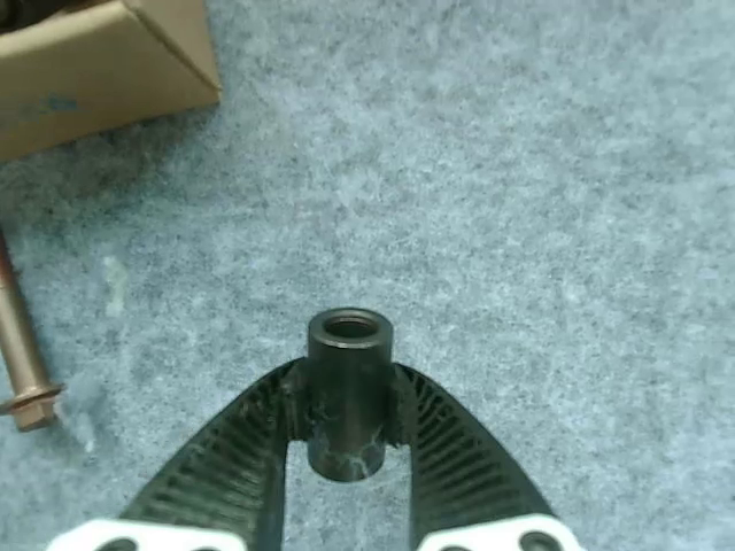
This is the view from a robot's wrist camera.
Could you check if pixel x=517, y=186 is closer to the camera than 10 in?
yes
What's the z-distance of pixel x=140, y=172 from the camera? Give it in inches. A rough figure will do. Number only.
7
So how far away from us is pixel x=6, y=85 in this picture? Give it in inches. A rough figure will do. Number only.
5
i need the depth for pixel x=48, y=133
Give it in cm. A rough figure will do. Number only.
16
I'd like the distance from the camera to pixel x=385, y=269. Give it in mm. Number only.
159
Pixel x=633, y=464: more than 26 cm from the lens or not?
no
